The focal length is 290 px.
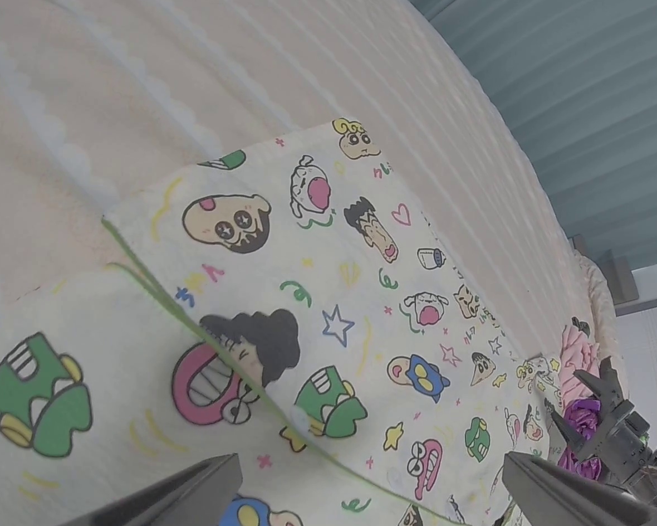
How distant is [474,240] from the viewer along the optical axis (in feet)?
1.213

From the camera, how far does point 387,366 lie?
19.6 cm

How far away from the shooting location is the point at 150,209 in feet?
0.484

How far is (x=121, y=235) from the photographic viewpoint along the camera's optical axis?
5.32 inches

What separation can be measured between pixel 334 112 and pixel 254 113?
0.095 metres

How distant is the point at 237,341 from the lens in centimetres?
13.8

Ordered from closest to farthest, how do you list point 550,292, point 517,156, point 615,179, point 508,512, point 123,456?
point 123,456, point 508,512, point 550,292, point 517,156, point 615,179

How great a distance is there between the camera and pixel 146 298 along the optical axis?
0.415ft

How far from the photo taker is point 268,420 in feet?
0.437

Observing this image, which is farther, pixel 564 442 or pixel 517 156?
pixel 517 156

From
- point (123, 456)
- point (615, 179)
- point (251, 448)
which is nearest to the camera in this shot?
point (123, 456)

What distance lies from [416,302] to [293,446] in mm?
157

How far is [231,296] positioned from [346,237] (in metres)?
0.102

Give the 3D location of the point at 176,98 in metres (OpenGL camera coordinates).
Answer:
(-0.108, 0.118, -0.185)

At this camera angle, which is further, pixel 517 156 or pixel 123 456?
pixel 517 156

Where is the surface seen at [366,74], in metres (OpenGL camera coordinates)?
(0.043, 0.256, -0.362)

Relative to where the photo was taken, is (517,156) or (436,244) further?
(517,156)

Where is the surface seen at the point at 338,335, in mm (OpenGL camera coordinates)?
(6, -46, -182)

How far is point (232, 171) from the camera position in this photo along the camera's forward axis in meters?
0.186

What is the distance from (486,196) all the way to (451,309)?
0.998 feet

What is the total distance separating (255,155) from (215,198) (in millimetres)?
52

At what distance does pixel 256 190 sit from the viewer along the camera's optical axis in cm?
19.0
